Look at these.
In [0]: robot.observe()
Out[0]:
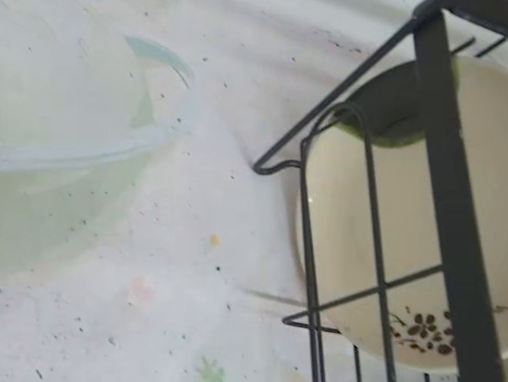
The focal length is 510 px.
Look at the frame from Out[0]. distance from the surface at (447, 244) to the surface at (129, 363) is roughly 6 in
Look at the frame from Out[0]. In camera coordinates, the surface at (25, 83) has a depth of 11 in.
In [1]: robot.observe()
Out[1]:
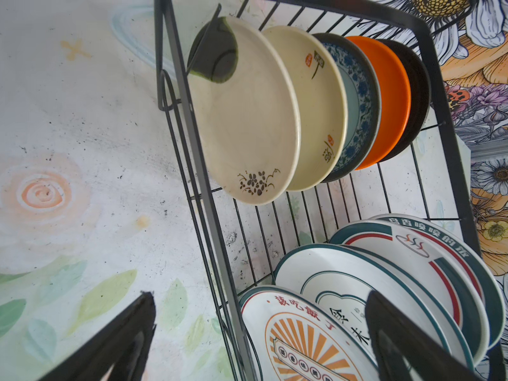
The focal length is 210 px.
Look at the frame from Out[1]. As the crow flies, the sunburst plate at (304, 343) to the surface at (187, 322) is 5 in.
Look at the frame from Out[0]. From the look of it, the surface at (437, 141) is 9 in from the camera.
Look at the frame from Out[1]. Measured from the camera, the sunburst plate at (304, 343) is 8 in away.
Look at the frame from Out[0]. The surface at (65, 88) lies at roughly 12 in from the camera.
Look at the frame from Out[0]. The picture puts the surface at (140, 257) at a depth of 12 in.
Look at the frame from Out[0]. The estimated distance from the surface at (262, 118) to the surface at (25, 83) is 7 in.
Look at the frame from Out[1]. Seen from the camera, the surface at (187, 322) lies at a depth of 10 in.
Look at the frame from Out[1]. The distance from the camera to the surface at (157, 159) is 10 in.
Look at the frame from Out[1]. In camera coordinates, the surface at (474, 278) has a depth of 7 in.
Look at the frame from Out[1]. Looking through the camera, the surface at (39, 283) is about 8 in away.
